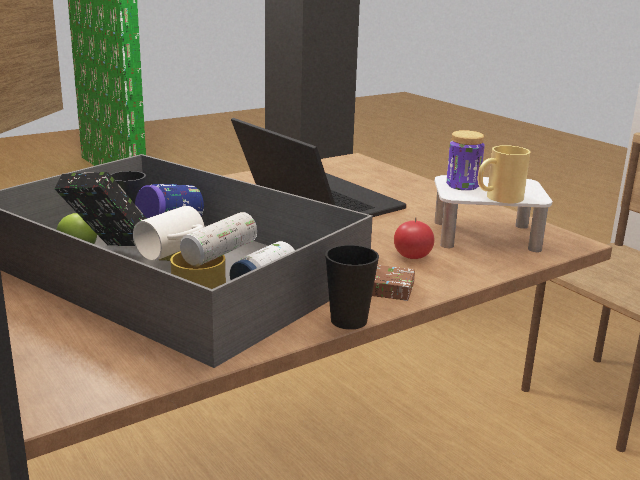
From the camera, how far is the mug seen at (x=506, y=174) in feet? Just the number.
4.7
Estimate depth: the can seen at (x=218, y=239). In feet, please. Just the number.
4.0
Estimate the real-world distance between the can seen at (x=218, y=239) and the jar seen at (x=168, y=199). In feet, please. Just the number.
0.9
